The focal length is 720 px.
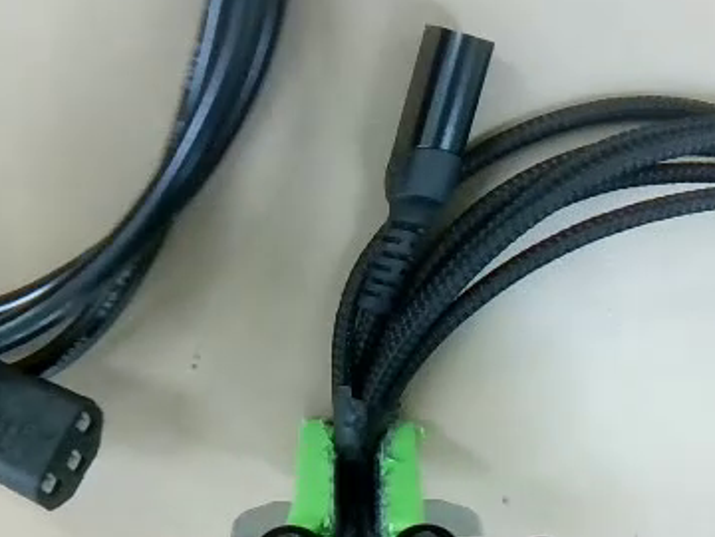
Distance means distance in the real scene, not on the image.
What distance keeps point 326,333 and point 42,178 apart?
6.9 cm

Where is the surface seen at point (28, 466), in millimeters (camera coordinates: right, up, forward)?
(-63, -38, 124)

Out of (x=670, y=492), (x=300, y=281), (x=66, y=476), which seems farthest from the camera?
(x=670, y=492)

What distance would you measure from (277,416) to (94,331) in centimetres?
4.6

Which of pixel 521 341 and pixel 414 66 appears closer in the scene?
pixel 414 66

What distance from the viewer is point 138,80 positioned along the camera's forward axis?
0.437 feet

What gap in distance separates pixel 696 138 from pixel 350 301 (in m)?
0.077

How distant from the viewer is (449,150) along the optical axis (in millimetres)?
128

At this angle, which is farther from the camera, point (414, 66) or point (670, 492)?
point (670, 492)

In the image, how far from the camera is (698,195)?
5.55 inches

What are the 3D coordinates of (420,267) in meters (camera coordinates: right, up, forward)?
(0.012, 0.000, 0.138)

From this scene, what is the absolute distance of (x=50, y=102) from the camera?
13.4cm

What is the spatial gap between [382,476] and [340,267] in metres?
0.044

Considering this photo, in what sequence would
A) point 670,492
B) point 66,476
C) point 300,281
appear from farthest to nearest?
point 670,492 → point 300,281 → point 66,476

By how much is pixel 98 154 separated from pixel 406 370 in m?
0.076

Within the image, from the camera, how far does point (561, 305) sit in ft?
0.502

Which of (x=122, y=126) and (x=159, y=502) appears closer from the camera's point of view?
(x=122, y=126)

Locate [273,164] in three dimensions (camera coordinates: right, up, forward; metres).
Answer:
(-0.017, 0.021, 0.140)

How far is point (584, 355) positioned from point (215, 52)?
0.103 meters

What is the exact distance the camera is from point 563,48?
0.133 m

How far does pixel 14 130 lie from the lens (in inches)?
5.33

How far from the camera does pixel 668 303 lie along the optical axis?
6.06 inches

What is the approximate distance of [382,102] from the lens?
0.136 m
